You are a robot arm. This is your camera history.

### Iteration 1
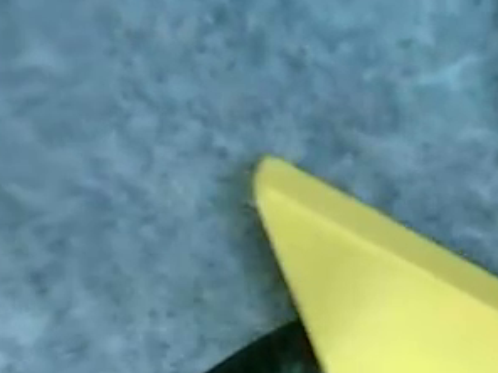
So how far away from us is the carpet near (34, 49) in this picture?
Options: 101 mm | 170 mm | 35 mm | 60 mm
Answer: 101 mm
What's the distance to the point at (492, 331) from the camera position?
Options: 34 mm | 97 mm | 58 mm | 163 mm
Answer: 97 mm
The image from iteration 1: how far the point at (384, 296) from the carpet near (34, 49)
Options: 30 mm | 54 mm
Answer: 54 mm

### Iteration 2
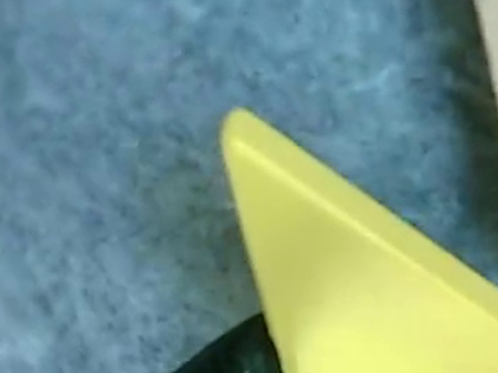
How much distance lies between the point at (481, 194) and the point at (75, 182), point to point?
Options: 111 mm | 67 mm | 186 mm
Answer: 67 mm

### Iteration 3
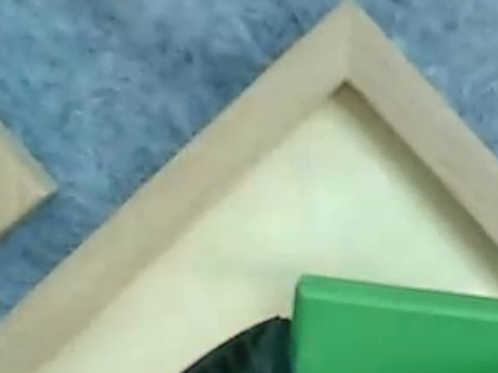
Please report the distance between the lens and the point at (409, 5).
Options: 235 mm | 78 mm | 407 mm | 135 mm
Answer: 135 mm
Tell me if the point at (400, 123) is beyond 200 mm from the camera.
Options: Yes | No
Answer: No
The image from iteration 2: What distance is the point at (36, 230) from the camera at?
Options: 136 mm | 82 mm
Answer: 136 mm
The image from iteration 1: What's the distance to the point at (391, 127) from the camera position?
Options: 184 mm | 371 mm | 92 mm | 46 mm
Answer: 92 mm

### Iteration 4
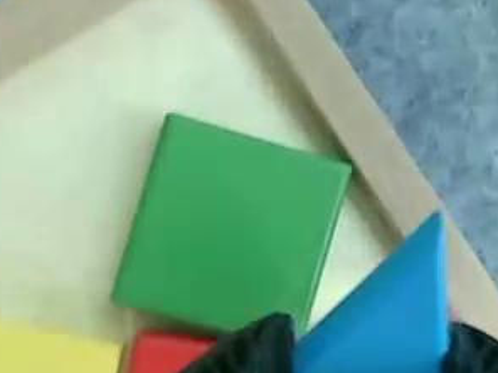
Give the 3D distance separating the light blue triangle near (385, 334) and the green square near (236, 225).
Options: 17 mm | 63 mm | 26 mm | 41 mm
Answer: 41 mm
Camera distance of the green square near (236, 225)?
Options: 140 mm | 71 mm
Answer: 140 mm
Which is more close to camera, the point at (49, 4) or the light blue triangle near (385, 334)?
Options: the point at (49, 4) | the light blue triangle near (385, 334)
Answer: the light blue triangle near (385, 334)
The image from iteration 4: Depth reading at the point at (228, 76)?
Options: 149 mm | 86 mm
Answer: 149 mm
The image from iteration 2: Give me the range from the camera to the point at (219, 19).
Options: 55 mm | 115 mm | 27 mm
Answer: 115 mm

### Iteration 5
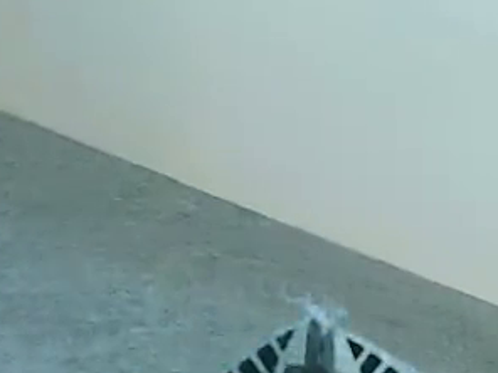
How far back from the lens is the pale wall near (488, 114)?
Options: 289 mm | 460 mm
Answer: 460 mm
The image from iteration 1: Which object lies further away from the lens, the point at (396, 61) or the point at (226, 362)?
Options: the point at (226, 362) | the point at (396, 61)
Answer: the point at (226, 362)
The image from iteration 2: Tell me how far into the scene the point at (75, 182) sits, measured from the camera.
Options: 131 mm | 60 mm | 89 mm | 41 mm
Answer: 131 mm
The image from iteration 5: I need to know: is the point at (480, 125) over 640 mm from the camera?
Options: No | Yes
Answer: No
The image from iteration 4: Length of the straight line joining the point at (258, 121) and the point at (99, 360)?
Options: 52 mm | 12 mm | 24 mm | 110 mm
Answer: 52 mm
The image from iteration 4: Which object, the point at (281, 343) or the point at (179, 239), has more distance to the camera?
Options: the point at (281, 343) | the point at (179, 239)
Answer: the point at (179, 239)
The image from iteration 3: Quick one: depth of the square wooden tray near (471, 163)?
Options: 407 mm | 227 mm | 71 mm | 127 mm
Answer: 127 mm
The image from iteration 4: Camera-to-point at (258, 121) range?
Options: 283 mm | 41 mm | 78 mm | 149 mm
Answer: 149 mm
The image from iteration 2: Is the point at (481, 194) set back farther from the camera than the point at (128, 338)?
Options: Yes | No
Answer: No
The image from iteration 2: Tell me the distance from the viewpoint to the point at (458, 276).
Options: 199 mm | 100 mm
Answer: 100 mm
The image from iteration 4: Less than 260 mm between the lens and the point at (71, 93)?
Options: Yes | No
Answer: Yes
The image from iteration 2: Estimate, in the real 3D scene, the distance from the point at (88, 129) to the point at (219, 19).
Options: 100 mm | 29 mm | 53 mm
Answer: 29 mm
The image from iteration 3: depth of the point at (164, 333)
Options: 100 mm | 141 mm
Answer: 141 mm
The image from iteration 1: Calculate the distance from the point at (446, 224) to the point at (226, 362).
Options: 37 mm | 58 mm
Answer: 37 mm
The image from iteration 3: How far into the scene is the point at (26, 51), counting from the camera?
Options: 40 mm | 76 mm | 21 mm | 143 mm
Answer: 143 mm
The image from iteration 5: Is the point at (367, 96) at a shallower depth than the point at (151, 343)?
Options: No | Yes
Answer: No
